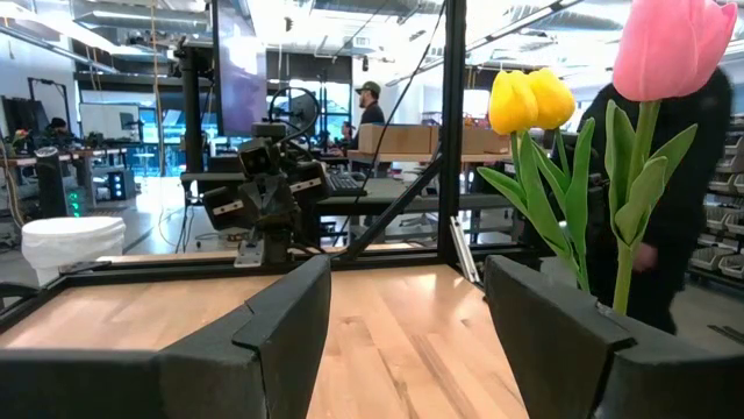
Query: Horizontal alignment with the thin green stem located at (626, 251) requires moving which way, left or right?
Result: right
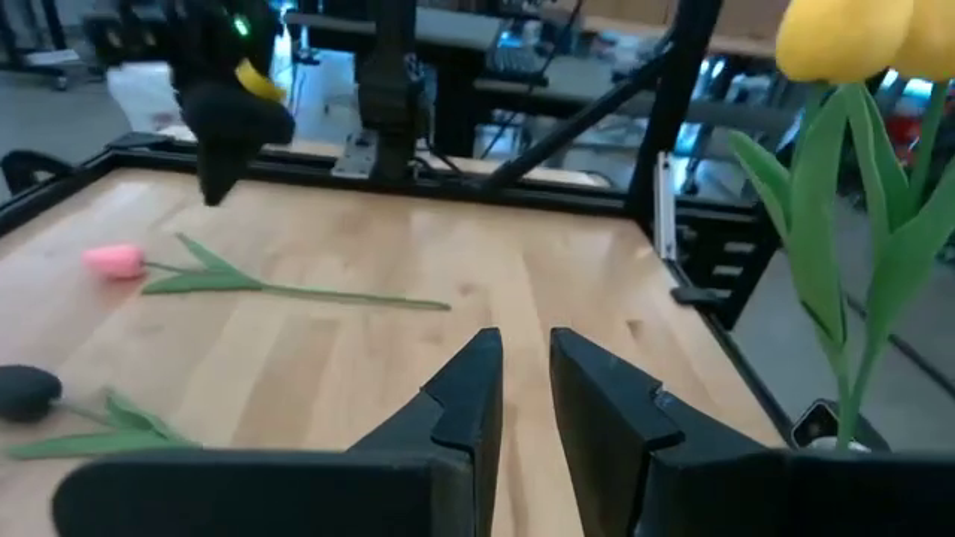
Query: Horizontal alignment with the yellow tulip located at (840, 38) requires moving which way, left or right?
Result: right
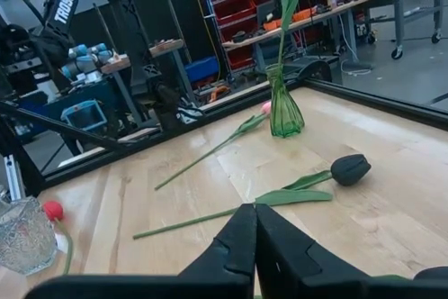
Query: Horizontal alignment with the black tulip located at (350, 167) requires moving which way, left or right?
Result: right
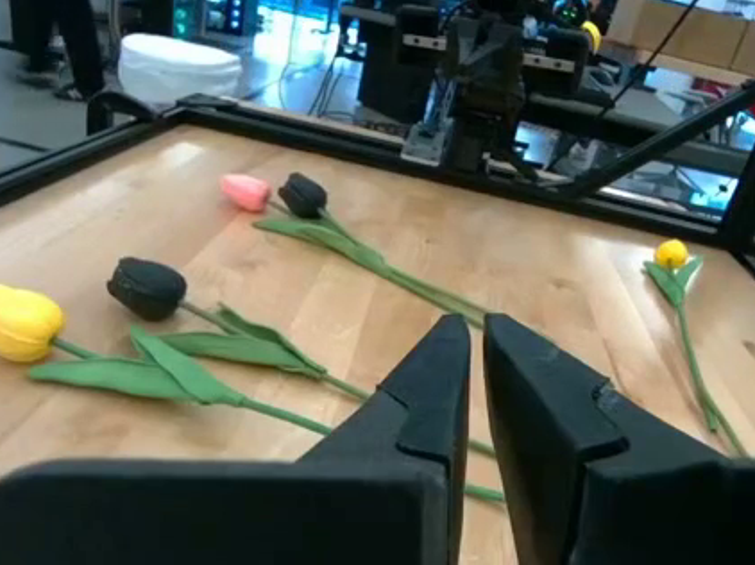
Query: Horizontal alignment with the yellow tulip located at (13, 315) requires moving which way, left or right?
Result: left
